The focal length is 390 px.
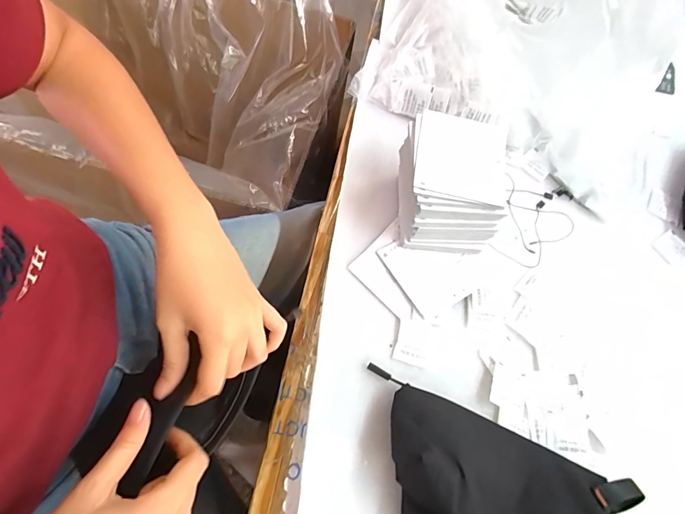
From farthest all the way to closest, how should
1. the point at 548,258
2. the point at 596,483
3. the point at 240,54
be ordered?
the point at 240,54
the point at 548,258
the point at 596,483

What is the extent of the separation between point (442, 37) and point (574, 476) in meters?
0.512

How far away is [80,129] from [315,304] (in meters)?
0.252

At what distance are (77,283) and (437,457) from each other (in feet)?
0.984

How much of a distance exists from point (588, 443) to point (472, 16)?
19.44 inches

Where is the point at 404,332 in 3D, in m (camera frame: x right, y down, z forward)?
(0.062, 0.076, 0.394)

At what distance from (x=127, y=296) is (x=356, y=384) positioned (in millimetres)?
229

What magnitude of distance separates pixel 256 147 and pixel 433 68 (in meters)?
0.460

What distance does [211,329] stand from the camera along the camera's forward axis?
273mm

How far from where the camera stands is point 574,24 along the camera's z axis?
0.419 meters

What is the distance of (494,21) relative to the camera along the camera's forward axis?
1.494 ft

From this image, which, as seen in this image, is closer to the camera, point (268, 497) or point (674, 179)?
point (268, 497)

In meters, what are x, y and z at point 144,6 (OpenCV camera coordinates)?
(-0.424, -0.537, 0.839)

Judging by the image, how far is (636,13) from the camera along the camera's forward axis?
457 millimetres

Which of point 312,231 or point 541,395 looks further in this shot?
point 312,231

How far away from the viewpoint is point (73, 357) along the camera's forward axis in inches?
11.01

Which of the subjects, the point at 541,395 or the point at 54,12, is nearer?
the point at 54,12

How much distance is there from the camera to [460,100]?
49.2 cm

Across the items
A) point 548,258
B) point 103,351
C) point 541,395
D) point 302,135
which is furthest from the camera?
point 302,135

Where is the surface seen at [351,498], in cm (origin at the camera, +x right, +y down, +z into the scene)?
(0.7, 20.3, 32.9)

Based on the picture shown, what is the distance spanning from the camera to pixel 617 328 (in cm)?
43.8

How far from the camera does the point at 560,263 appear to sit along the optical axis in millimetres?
458

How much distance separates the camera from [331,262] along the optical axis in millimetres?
417
